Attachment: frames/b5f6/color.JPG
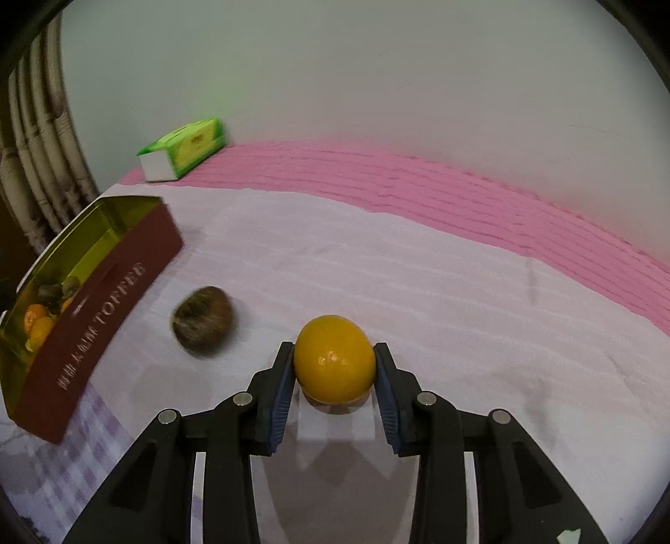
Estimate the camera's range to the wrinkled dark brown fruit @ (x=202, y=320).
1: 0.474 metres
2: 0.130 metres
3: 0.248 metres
2
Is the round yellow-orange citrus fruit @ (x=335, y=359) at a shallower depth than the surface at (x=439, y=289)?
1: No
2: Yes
2
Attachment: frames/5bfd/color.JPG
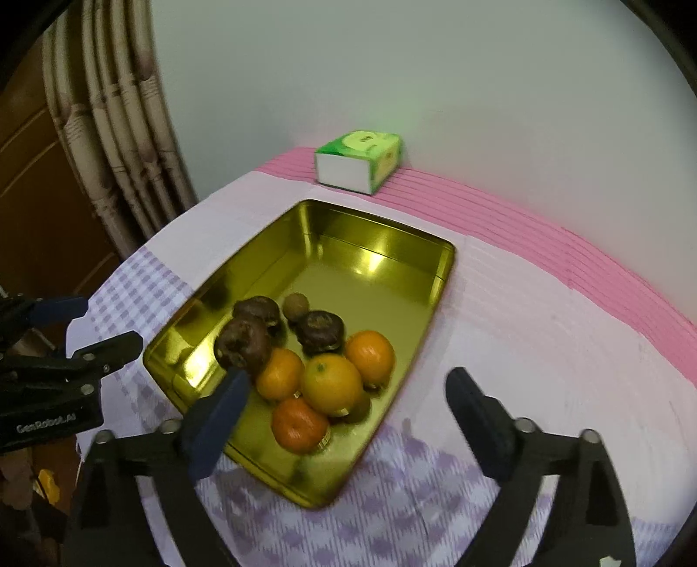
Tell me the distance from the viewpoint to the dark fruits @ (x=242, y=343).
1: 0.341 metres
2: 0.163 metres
2
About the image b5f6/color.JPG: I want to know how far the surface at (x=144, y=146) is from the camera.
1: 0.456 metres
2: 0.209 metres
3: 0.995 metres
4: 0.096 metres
1
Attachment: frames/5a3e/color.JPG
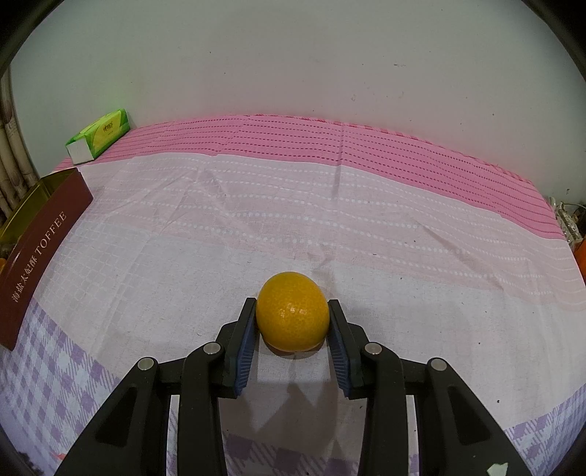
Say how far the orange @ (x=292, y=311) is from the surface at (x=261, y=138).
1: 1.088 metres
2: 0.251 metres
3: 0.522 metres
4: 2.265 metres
2
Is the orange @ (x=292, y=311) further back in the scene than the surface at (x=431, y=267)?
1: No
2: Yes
1
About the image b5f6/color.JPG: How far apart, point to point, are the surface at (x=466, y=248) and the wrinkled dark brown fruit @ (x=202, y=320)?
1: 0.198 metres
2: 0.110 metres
1
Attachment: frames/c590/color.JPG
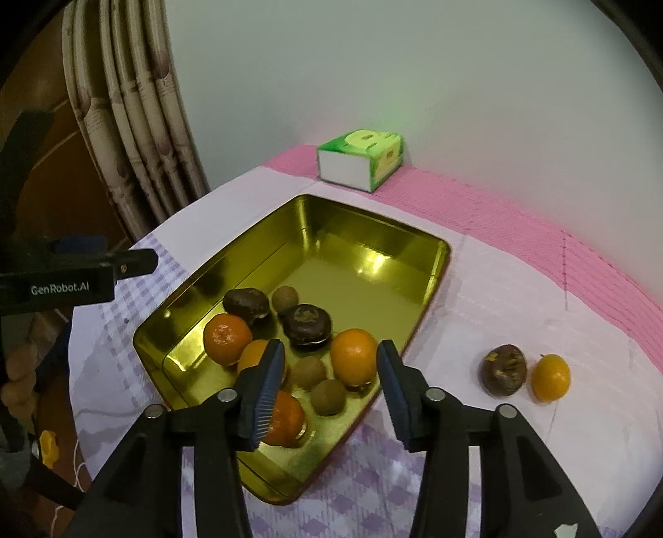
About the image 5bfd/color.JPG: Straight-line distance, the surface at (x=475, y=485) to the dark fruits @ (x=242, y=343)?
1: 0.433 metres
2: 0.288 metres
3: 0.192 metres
3
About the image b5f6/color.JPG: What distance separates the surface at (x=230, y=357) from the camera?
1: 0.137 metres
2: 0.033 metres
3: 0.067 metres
1
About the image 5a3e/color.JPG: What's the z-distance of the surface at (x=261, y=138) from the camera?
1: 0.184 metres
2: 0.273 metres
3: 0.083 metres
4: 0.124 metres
2
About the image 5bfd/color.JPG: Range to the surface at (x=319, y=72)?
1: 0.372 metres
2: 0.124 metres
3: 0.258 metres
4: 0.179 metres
1
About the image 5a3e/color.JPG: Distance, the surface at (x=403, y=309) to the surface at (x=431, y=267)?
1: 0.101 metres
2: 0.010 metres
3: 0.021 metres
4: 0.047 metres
4
